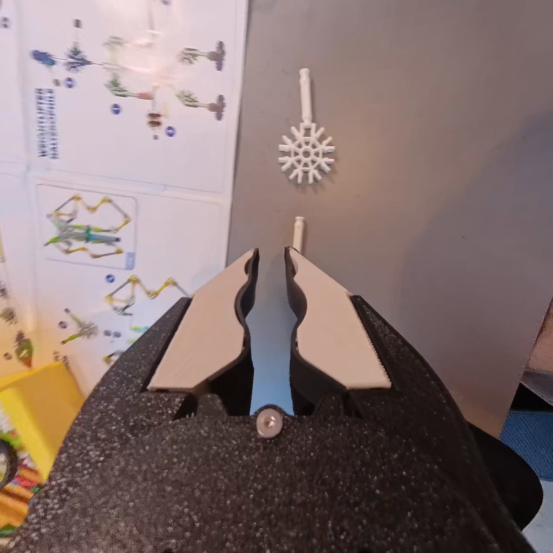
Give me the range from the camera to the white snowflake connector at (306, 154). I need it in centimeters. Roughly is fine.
16 centimetres.

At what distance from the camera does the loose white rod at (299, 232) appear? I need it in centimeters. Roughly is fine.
17 centimetres.

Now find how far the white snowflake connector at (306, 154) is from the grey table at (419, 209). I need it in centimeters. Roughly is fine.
9 centimetres.

